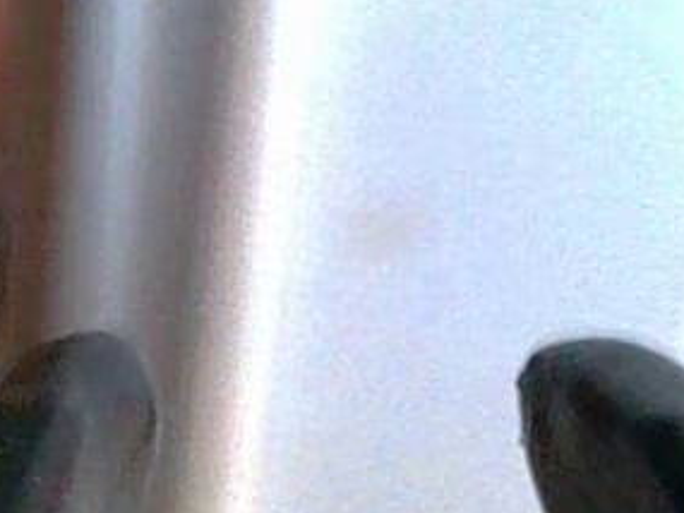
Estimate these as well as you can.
**What's the depth of the spot at column 212, row 111 in this frame?**
Approximately 26.2 centimeters.

**What's the camera's distance to the spot at column 481, row 22?**
Approximately 26.0 centimeters.

**I need to know: is the spot at column 642, row 355 nearer the camera than the pillar located at column 490, row 142 is? Return a boolean.**
True

